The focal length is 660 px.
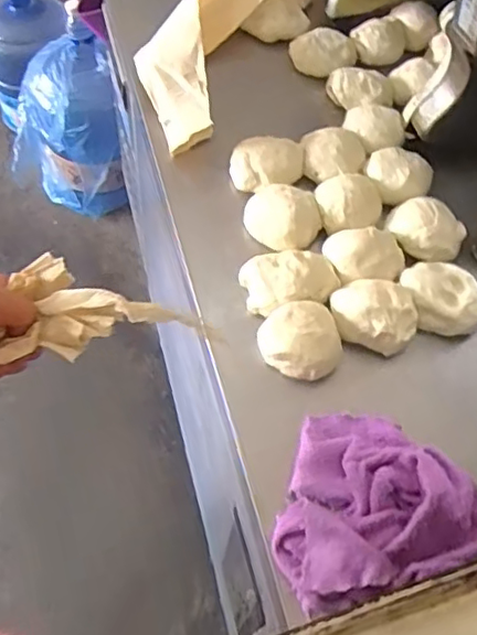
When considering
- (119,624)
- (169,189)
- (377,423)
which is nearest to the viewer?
(377,423)

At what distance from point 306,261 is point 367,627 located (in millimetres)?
307

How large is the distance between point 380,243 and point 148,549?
35.71 inches

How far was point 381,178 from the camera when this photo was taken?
69.1cm

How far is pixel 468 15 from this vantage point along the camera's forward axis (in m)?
0.57

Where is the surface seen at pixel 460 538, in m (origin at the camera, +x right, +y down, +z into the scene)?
(0.164, 0.159, 0.536)

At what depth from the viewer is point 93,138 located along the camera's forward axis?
1.43 meters

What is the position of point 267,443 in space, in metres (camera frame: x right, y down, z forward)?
(0.025, 0.108, 0.614)

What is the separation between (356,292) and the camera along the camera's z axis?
617mm

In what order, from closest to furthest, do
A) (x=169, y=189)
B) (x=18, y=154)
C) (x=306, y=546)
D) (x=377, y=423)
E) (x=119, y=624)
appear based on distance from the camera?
(x=306, y=546), (x=377, y=423), (x=169, y=189), (x=119, y=624), (x=18, y=154)

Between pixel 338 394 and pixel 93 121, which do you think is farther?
pixel 93 121

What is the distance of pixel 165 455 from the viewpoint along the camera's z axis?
138.7 centimetres

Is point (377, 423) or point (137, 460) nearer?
point (377, 423)

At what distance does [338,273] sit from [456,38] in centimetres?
25.9

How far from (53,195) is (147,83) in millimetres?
949

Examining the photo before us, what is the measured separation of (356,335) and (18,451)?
99.9 centimetres

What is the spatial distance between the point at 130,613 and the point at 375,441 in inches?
34.88

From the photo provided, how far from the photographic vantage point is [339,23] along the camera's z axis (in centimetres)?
84.6

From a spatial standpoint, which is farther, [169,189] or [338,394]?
[169,189]

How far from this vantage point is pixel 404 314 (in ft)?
1.98

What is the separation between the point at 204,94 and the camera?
691mm

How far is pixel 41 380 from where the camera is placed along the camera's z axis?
1436mm

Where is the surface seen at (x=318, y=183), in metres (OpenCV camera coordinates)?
(0.086, -0.146, 0.700)
